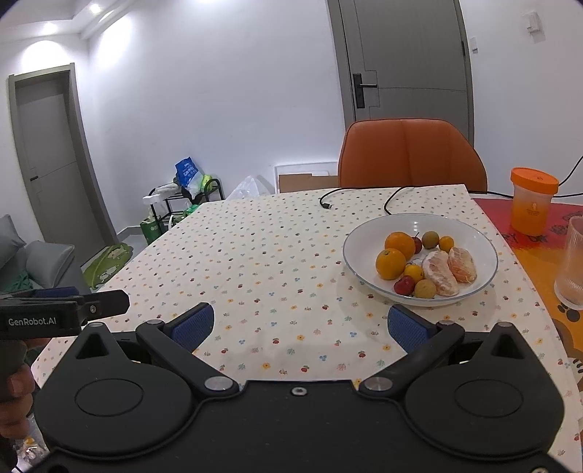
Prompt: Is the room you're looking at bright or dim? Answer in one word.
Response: Bright

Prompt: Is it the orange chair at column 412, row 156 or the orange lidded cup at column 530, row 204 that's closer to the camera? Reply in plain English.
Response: In the comparison between the orange chair at column 412, row 156 and the orange lidded cup at column 530, row 204, the closer to the camera is the orange lidded cup.

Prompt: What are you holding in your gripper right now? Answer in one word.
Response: Nothing

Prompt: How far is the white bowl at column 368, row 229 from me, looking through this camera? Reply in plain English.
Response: From the lens, the white bowl at column 368, row 229 is about 39.8cm away.

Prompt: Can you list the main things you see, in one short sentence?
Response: I see a bowl of fruit and vegetables on a speckled table, an orange lidded container, a clear cup, a brown-orange chair, a black cable and grey doors.

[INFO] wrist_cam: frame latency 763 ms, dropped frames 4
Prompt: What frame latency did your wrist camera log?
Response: 763 ms

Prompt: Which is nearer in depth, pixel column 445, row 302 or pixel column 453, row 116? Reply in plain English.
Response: Depth-wise, of pixel column 445, row 302 and pixel column 453, row 116, the nearer is pixel column 445, row 302.

